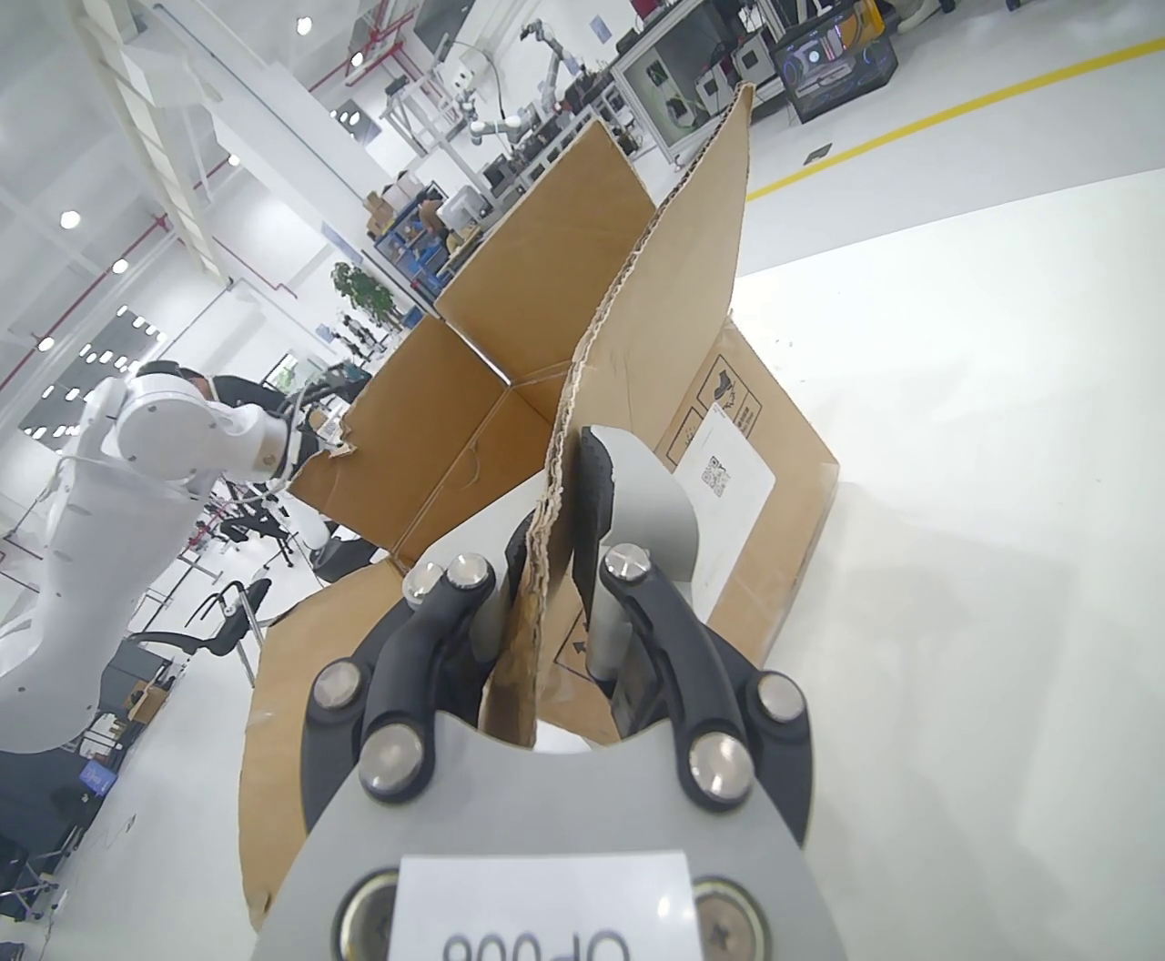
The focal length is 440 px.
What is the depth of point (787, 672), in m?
0.283
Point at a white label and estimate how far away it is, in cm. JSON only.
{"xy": [601, 905], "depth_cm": 4.6}
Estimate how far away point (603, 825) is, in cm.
5.3
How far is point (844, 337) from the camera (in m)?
0.415
